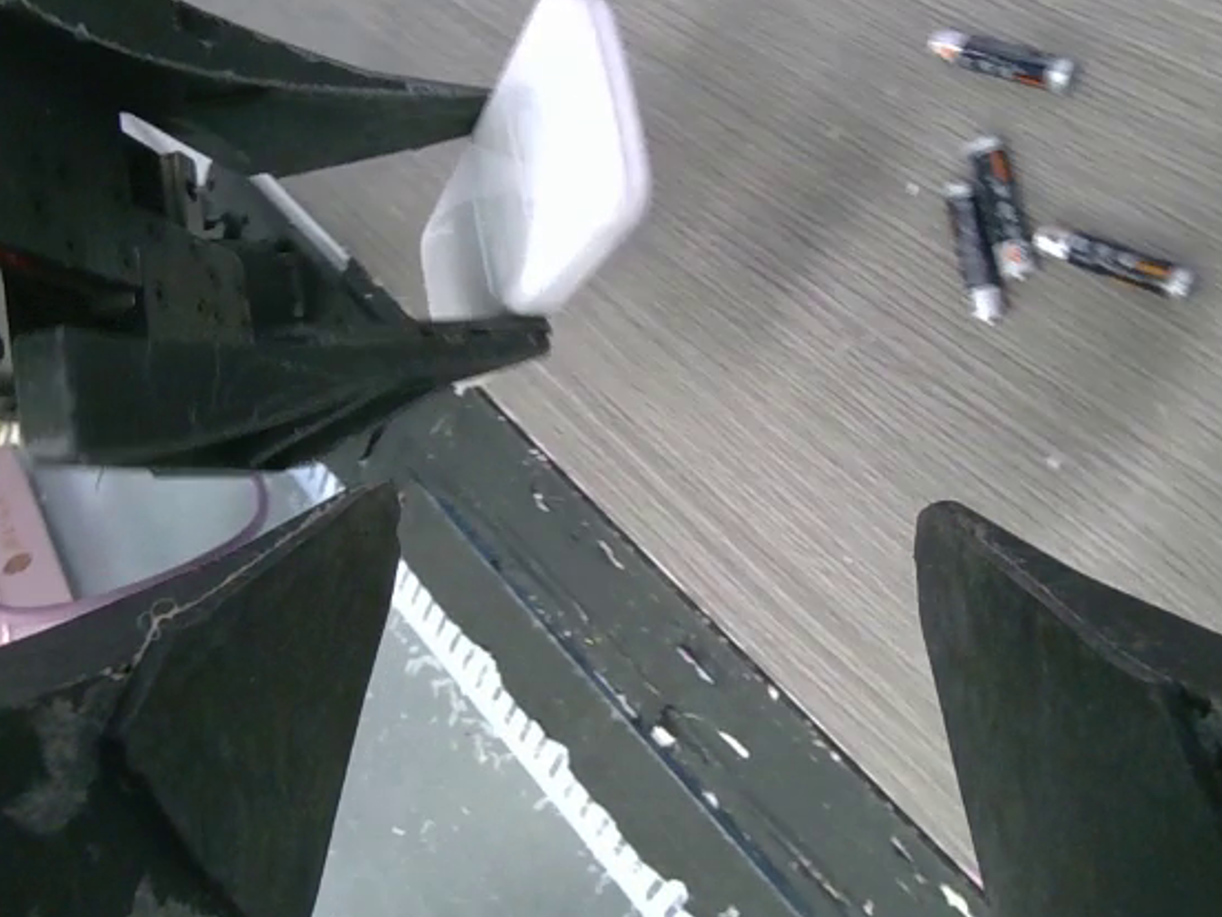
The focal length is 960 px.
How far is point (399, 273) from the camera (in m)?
0.462
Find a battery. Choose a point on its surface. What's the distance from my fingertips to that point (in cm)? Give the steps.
Where the fingertips would meet: pixel (652, 510), depth ≈ 14.9 cm
Battery: pixel (1079, 249), depth ≈ 26.8 cm
Forward = object depth - fingertip depth = 26.8 - 14.9 = 11.9 cm
Right of the fingertips ≈ 11.7 cm
Down from the fingertips ≈ -6.0 cm
Distance = √(forward² + right² + down²) = √(11.9² + 11.7² + (-6.0)²) = 17.7 cm
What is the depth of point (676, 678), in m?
0.377
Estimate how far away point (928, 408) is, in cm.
30.7
